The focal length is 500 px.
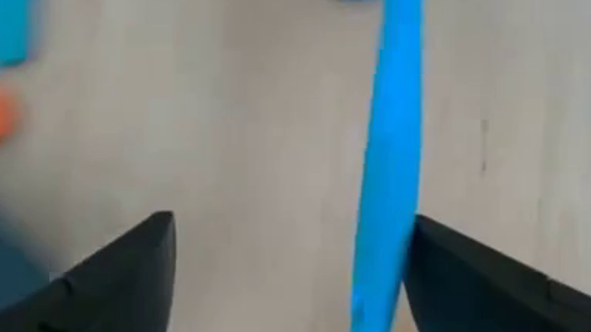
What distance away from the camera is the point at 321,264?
19.2 centimetres

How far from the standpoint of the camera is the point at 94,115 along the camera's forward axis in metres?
0.174

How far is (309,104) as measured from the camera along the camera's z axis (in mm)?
194

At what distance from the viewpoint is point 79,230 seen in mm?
171

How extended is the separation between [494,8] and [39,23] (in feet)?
0.594

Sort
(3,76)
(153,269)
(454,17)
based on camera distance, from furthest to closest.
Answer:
(454,17) > (3,76) > (153,269)

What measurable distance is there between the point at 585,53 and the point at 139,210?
0.646 feet

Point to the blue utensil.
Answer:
(389,138)

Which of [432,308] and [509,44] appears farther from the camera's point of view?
[509,44]

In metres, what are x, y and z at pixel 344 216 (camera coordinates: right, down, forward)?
(0.018, 0.019, 0.195)

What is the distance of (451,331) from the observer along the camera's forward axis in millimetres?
88

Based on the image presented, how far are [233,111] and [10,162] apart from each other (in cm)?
8.2

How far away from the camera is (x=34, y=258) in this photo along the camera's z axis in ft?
0.472

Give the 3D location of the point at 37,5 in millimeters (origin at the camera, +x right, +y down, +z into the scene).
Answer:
(-93, -58, 171)

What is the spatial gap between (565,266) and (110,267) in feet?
0.657

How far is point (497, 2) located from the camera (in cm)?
21.6

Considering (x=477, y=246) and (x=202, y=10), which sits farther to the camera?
(x=202, y=10)

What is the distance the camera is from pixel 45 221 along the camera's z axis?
168 mm
